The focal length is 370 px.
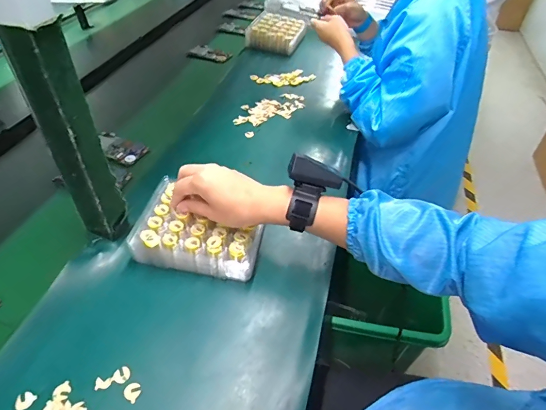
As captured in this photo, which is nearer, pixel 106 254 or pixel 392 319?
pixel 106 254

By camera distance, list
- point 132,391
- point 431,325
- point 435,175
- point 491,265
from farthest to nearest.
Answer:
point 435,175 > point 431,325 > point 132,391 > point 491,265

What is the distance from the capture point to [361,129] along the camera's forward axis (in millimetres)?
819

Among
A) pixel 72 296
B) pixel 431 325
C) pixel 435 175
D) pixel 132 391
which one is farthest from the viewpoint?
pixel 435 175

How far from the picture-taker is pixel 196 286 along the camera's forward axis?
509 millimetres

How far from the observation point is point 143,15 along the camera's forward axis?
171.3cm

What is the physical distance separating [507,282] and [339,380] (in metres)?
0.388

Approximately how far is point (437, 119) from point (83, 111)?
2.274 ft

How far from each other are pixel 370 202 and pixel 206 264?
0.232 meters

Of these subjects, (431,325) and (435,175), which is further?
(435,175)

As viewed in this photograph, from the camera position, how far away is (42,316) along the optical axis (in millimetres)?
466

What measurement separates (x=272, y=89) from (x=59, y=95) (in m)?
0.623

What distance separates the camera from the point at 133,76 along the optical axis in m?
1.551

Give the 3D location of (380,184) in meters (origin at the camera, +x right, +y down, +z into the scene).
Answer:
(0.265, -0.051, 0.914)

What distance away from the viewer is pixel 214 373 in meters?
0.431

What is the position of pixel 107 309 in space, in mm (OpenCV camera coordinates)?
(-211, 134, 472)

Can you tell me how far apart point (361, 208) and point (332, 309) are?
0.701 meters

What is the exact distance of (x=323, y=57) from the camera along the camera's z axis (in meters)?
1.091

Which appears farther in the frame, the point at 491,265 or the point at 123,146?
the point at 123,146

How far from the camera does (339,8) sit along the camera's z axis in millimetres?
896

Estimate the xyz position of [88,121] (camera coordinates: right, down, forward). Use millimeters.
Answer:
(-215, -97, 432)

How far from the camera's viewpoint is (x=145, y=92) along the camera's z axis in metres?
1.609

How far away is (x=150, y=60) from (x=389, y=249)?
1.501 meters
